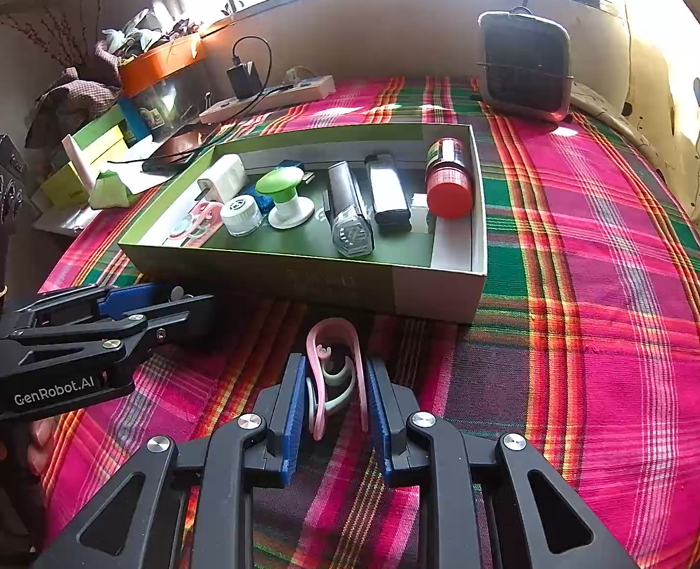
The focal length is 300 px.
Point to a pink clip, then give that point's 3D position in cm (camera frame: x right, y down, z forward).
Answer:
(334, 365), at (-0.6, 3.3, 12.0)

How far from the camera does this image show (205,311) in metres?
0.138

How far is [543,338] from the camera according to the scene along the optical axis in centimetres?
12.0

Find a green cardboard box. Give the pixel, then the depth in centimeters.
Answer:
[264,265], 14.1 centimeters

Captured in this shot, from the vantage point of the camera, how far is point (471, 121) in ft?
0.910

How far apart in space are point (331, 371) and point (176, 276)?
0.133 metres

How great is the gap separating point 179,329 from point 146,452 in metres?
0.072

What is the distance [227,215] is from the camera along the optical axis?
7.59 inches

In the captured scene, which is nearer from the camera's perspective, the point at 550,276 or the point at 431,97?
the point at 550,276

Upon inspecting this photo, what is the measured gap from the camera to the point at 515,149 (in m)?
0.229

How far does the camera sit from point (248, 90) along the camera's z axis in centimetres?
43.7

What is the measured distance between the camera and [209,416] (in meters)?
0.125

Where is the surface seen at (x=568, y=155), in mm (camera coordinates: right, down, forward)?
(215, -125, 217)

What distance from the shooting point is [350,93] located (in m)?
0.408

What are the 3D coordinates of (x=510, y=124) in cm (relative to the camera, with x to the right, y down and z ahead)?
(18.0, -17.6, 26.5)

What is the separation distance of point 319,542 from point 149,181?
401mm

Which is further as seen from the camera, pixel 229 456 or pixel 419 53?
pixel 419 53

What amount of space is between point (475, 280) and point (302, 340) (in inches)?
3.35

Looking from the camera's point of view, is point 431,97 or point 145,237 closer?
point 145,237
